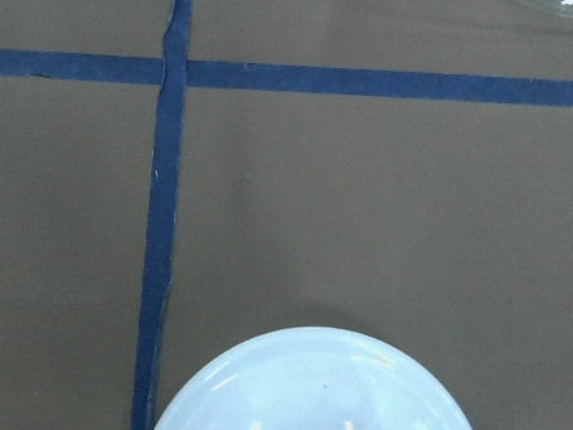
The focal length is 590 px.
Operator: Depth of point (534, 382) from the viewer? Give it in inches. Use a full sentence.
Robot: Point (534, 382) sits 7.8 in from the camera.
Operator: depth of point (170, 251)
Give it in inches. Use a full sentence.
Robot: The range from the camera to point (170, 251) is 7.8 in.
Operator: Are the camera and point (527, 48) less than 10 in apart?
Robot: yes
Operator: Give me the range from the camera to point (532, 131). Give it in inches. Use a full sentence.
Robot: Along the camera's viewing axis, point (532, 131) is 8.1 in out.
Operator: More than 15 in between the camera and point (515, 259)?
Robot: no
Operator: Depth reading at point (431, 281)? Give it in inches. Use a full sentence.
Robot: The depth at point (431, 281) is 7.9 in.
